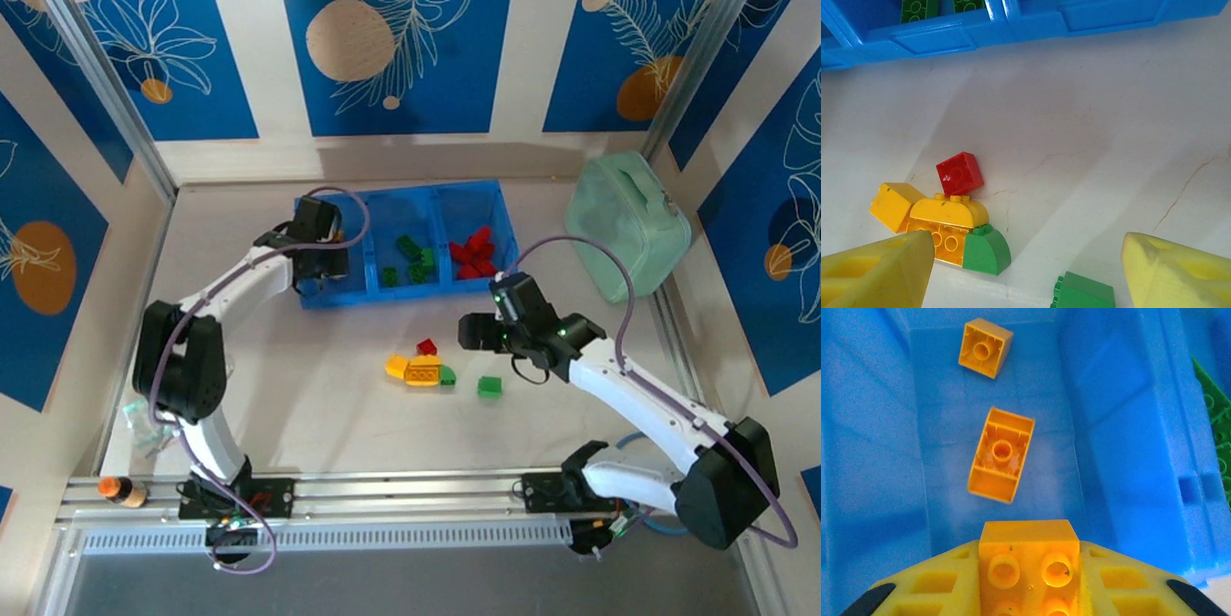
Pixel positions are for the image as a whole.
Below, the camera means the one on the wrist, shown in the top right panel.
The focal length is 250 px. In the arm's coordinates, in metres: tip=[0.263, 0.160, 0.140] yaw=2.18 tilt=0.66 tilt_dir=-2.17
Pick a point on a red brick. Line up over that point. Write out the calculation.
Red brick: pixel (960, 173)
Where the gripper would land: (1067, 214)
Gap right in the image ≈ -0.092 m
Gap up in the image ≈ 0.035 m
Image right, in the arm's axes = (cos(yaw), sin(yaw)) = (cos(2.18), sin(2.18)) = (-0.572, 0.820)
Image up, in the arm's axes = (-sin(yaw), cos(yaw)) = (-0.820, -0.572)
Move = gap right × image right + gap up × image up = -0.092 × (-0.572, 0.820) + 0.035 × (-0.820, -0.572) = (0.024, -0.095) m
New position = tip + move = (0.263, 0.160) + (0.024, -0.095) = (0.287, 0.065) m
Distance to move = √(0.024² + (-0.095)²) = 0.098 m
Lined up before moving (within 0.02 m)? 0.098 ≥ 0.02, so no
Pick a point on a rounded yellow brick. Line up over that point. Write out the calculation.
Rounded yellow brick: pixel (949, 221)
Where the gripper would land: (1067, 214)
Gap right in the image ≈ -0.094 m
Gap up in the image ≈ -0.006 m
Image right, in the arm's axes = (cos(yaw), sin(yaw)) = (cos(2.18), sin(2.18)) = (-0.572, 0.820)
Image up, in the arm's axes = (-sin(yaw), cos(yaw)) = (-0.820, -0.572)
Move = gap right × image right + gap up × image up = -0.094 × (-0.572, 0.820) + (-0.006) × (-0.820, -0.572) = (0.059, -0.074) m
New position = tip + move = (0.263, 0.160) + (0.059, -0.074) = (0.322, 0.086) m
Distance to move = √(0.059² + (-0.074)²) = 0.095 m
Lined up before moving (within 0.02 m)? 0.095 ≥ 0.02, so no
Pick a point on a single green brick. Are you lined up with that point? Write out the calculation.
Single green brick: pixel (1083, 292)
Where the gripper would land: (1067, 214)
Gap right in the image ≈ 0.014 m
Gap up in the image ≈ -0.051 m
Image right, in the arm's axes = (cos(yaw), sin(yaw)) = (cos(2.18), sin(2.18)) = (-0.572, 0.820)
Image up, in the arm's axes = (-sin(yaw), cos(yaw)) = (-0.820, -0.572)
Move = gap right × image right + gap up × image up = 0.014 × (-0.572, 0.820) + (-0.051) × (-0.820, -0.572) = (0.034, 0.041) m
New position = tip + move = (0.263, 0.160) + (0.034, 0.041) = (0.297, 0.201) m
Distance to move = √(0.034² + 0.041²) = 0.053 m
Lined up (within 0.02 m)? 0.053 ≥ 0.02, so no
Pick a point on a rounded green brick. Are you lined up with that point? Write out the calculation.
Rounded green brick: pixel (985, 251)
Where the gripper would land: (1067, 214)
Gap right in the image ≈ -0.061 m
Gap up in the image ≈ -0.028 m
Image right, in the arm's axes = (cos(yaw), sin(yaw)) = (cos(2.18), sin(2.18)) = (-0.572, 0.820)
Image up, in the arm's axes = (-sin(yaw), cos(yaw)) = (-0.820, -0.572)
Move = gap right × image right + gap up × image up = -0.061 × (-0.572, 0.820) + (-0.028) × (-0.820, -0.572) = (0.058, -0.034) m
New position = tip + move = (0.263, 0.160) + (0.058, -0.034) = (0.321, 0.126) m
Distance to move = √(0.058² + (-0.034)²) = 0.067 m
Lined up (within 0.02 m)? 0.067 ≥ 0.02, so no
